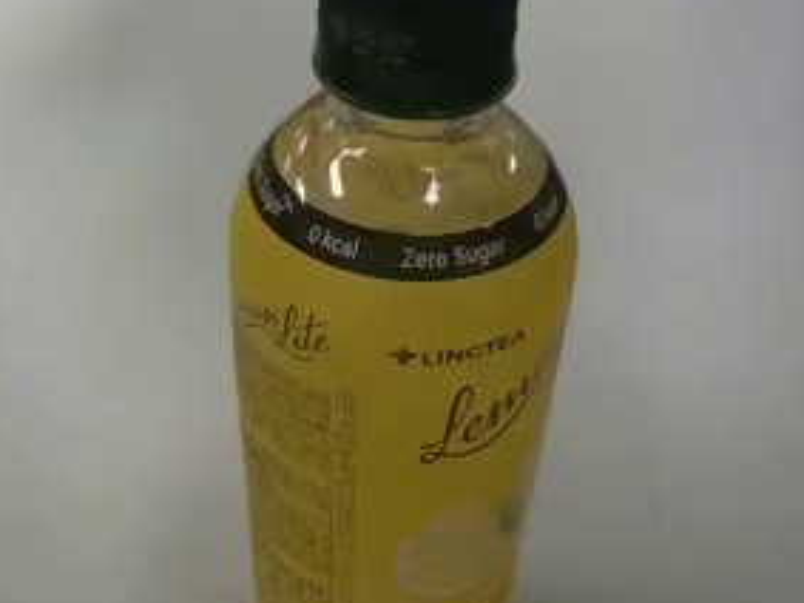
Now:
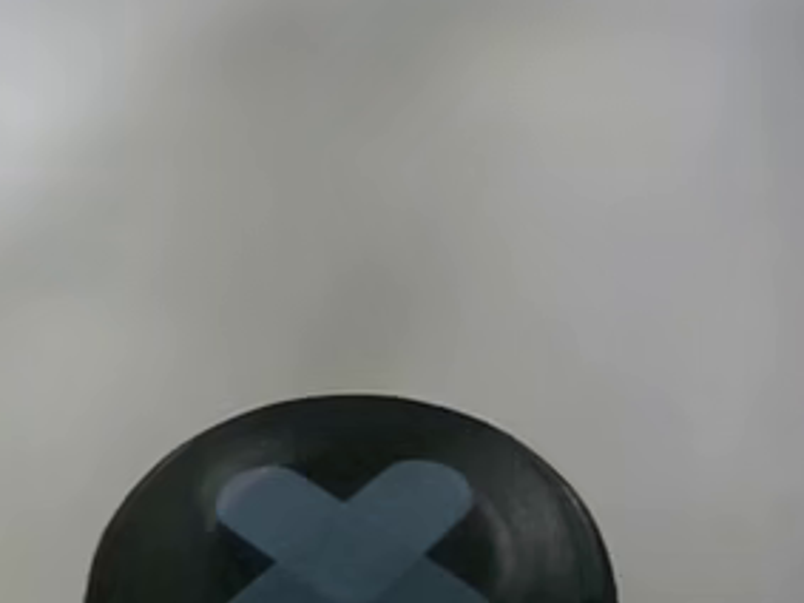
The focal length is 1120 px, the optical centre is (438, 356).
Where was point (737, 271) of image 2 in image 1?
[653, 80]
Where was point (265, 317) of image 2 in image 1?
[274, 107]
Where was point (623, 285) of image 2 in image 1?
[561, 89]
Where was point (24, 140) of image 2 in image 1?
out of view
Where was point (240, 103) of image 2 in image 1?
out of view
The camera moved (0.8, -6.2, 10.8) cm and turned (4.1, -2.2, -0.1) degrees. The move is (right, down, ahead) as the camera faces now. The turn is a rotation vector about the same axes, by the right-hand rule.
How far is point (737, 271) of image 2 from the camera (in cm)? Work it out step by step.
In image 1: (653, 80)
Lens distortion: small
Corrected for the turn = (653, 80) rotated by (-4.1, 2.2, 0.1) degrees = (695, 162)
Shift in y = 162 − 271 = -109 px
Pixels from centre = 162 − 356 = -194 px
Depth = (focal length × move down − pixels from centre × move ahead) / shift = (1120 × (-6.2) − (-194) × 10.8) / (-109) = (-6944 − (-2095.2)) / (-109) = -4848.8 / (-109) = 44.5 cm
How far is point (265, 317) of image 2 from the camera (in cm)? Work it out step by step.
In image 1: (274, 107)
Lens distortion: small
Corrected for the turn = (274, 107) rotated by (-4.1, 2.2, 0.1) degrees = (320, 191)
Shift in y = 191 − 317 = -126 px
Pixels from centre = 191 − 356 = -165 px
Depth = (focal length × move down − pixels from centre × move ahead) / shift = (1120 × (-6.2) − (-165) × 10.8) / (-126) = (-6944 − (-1782)) / (-126) = -5162 / (-126) = 41.0 cm
